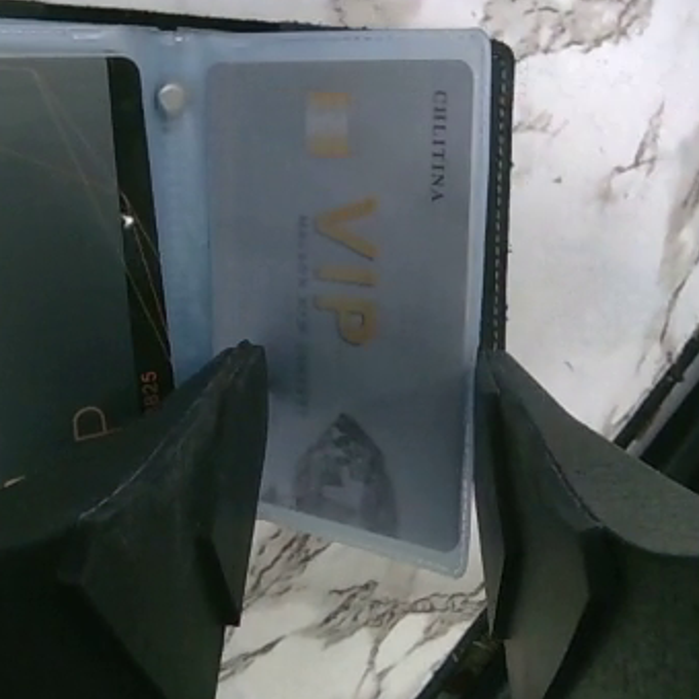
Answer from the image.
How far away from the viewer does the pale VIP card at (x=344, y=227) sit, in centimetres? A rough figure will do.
about 14 centimetres
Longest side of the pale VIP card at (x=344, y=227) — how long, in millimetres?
about 83 millimetres
